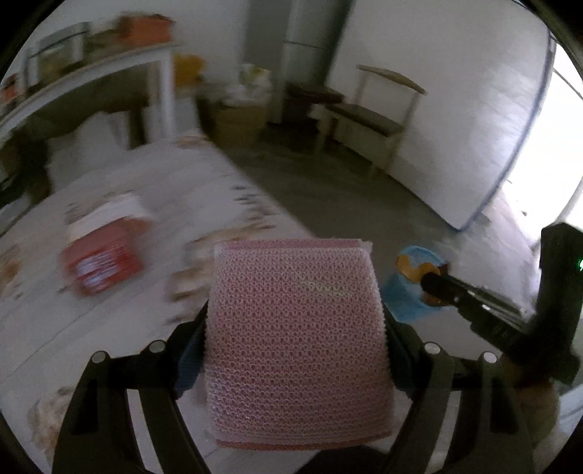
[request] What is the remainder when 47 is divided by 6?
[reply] The remainder is 5.
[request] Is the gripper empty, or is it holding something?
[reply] The gripper is holding a red, textured object between its fingers.
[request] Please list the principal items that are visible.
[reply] Gripper fingers, red textured object, table with patterned covering, chair, blue item
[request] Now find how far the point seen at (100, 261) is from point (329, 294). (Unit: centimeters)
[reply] 20.3
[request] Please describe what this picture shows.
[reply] A black gripper holds a red, textured object in front of a table with a patterned covering, while a chair stands in the blurred background of the room.
